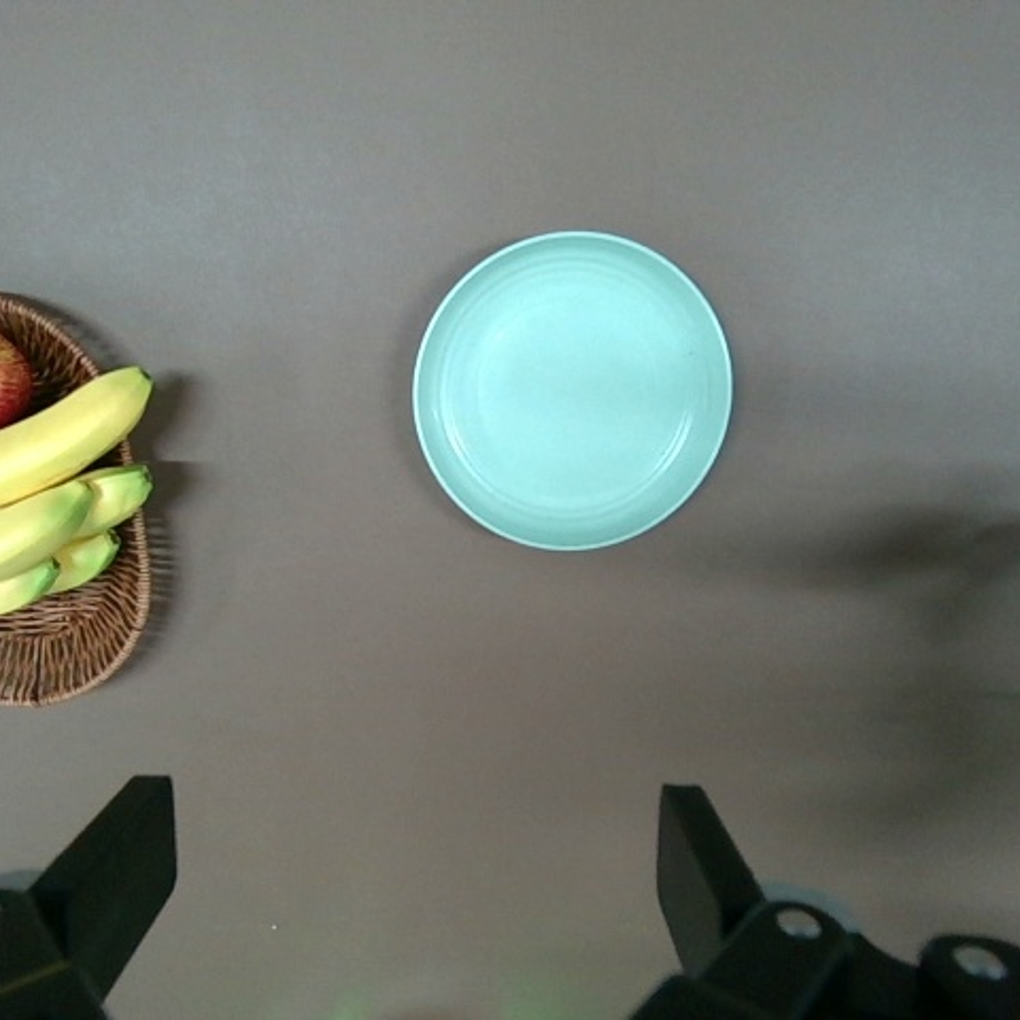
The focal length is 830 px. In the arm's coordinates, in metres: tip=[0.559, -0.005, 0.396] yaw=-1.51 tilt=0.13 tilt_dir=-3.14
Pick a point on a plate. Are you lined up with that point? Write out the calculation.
Plate: at (574, 366)
Going straight down, the gripper lands at: (458, 486)
Error right in the picture ~ 0.076 m
Error up in the picture ~ 0.075 m
Picture right, in the arm's axes = (cos(yaw), sin(yaw)) = (cos(-1.51), sin(-1.51)) = (0.061, -0.998)
Picture up, in the arm's axes = (-sin(yaw), cos(yaw)) = (0.998, 0.061)
Move = error right * picture right + error up * picture up = 0.076 * (0.061, -0.998) + 0.075 * (0.998, 0.061) = (0.079, -0.071) m
New position = tip + move = (0.559, -0.005) + (0.079, -0.071) = (0.638, -0.076) m
Length of the move = sqrt(0.079**2 + (-0.071)**2) = 0.106 m
Lined up (within 0.02 m)? 0.106 >= 0.02, so no
